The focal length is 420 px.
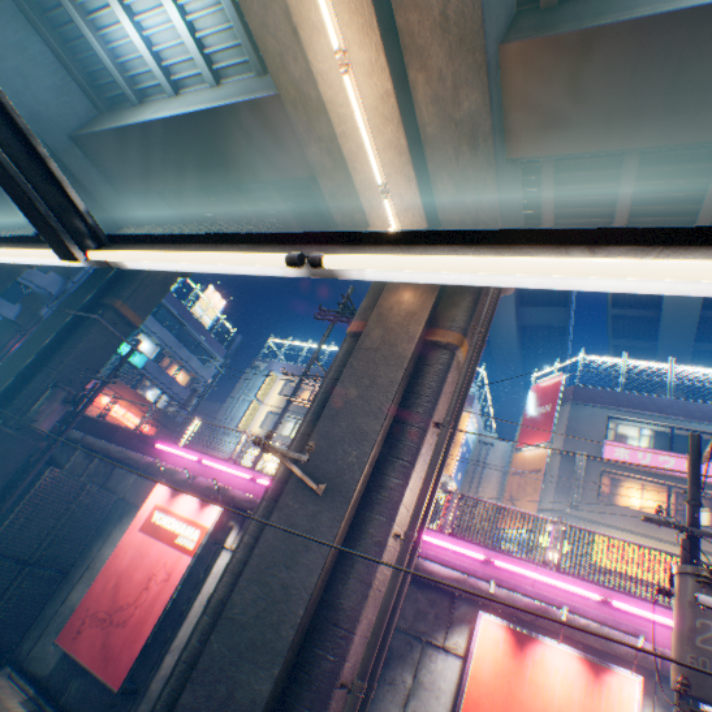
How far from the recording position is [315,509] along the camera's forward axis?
808 centimetres

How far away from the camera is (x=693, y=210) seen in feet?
32.7

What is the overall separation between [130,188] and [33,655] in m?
14.7

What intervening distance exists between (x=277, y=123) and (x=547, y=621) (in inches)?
500

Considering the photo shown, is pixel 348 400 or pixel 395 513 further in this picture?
pixel 348 400

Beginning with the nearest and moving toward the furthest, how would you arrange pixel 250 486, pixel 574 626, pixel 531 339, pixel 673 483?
pixel 574 626 < pixel 250 486 < pixel 673 483 < pixel 531 339

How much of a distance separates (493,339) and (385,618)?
3547 cm

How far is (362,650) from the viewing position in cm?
739

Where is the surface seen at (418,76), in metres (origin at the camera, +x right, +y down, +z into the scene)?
(1.16, -5.04, 7.72)

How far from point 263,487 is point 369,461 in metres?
5.32

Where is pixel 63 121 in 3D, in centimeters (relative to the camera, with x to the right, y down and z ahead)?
(-943, -754, 1431)

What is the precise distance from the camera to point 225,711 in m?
6.48

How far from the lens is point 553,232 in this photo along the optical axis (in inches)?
74.0

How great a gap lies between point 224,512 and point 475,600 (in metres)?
7.21

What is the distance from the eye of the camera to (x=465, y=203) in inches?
369

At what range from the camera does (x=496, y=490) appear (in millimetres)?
26154

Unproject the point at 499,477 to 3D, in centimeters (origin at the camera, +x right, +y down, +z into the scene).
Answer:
(946, 798, 2659)

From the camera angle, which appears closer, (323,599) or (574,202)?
(323,599)

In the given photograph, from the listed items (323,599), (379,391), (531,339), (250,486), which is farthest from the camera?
(531,339)

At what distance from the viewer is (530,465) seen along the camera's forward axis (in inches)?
840

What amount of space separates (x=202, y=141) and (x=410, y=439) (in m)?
10.2

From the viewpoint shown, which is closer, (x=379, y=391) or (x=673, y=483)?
(x=379, y=391)

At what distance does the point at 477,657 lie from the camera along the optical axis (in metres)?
7.36
